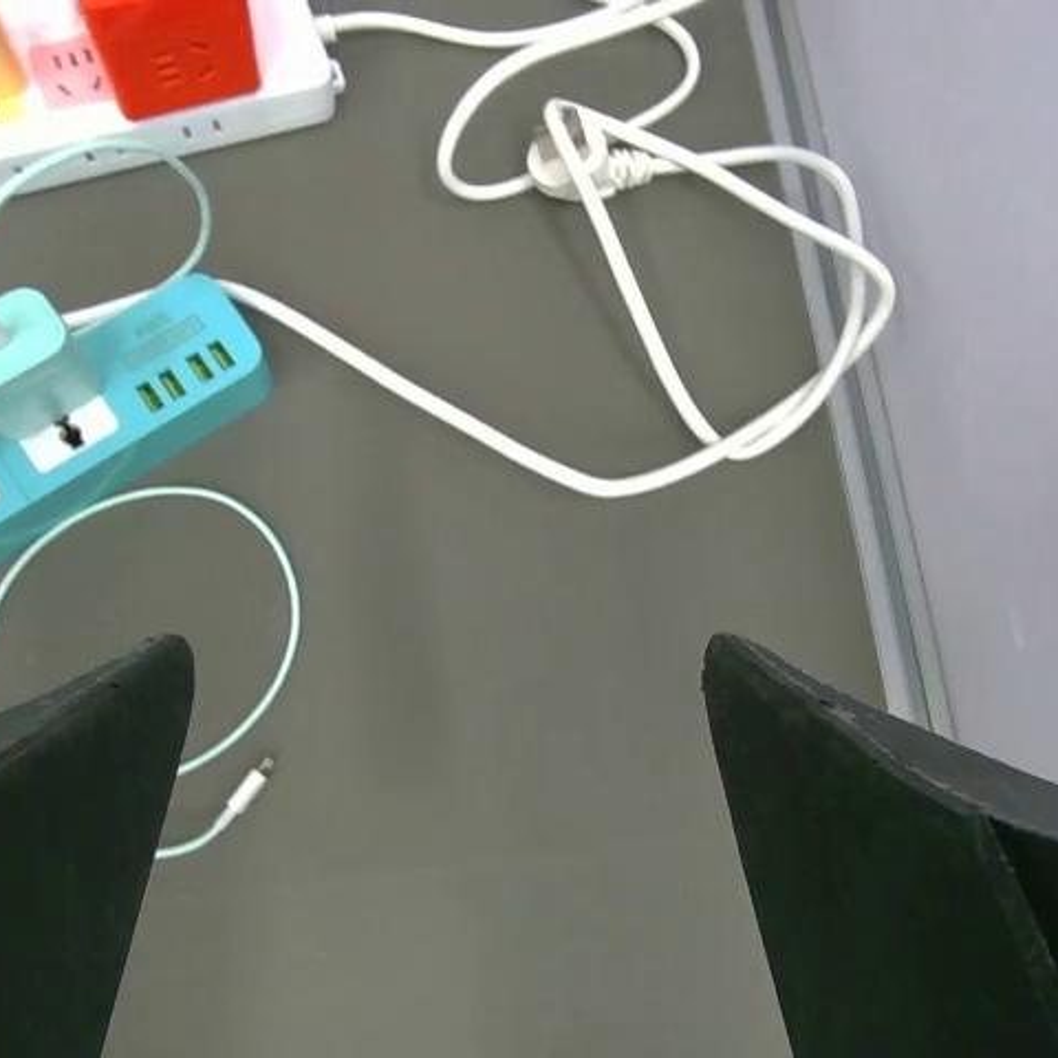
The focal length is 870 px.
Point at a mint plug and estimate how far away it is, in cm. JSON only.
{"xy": [9, 353], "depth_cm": 28.1}
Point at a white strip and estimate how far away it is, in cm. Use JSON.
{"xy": [27, 144], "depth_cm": 34.8}
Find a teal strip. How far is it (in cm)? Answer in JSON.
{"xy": [192, 371], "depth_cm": 33.2}
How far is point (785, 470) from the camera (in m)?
0.377
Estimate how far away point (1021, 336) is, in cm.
34.6
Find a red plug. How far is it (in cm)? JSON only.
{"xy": [181, 49], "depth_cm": 32.9}
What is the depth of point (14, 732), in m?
0.098
